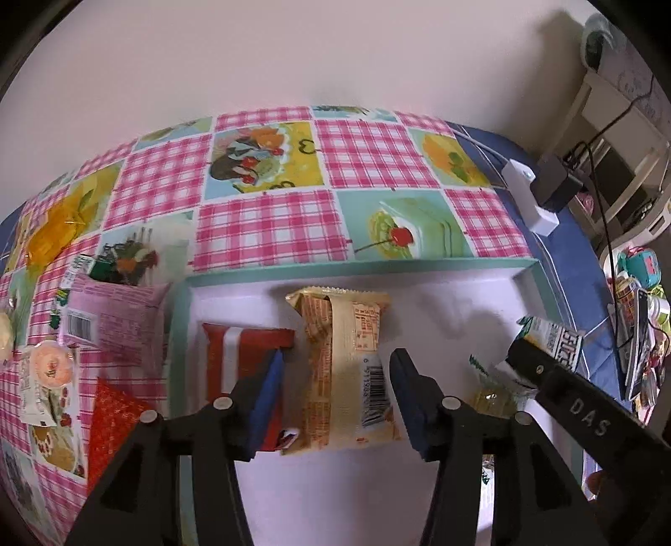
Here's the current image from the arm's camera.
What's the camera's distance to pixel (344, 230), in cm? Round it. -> The distance from the camera to pixel (344, 230) is 21 cm.
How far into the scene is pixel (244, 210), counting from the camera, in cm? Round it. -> From the viewpoint of this photo, pixel (244, 210) is 21 cm away.
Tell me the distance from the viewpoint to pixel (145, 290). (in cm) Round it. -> The camera sees pixel (145, 290) at a depth of 14 cm.
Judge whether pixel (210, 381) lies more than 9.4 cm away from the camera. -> Yes
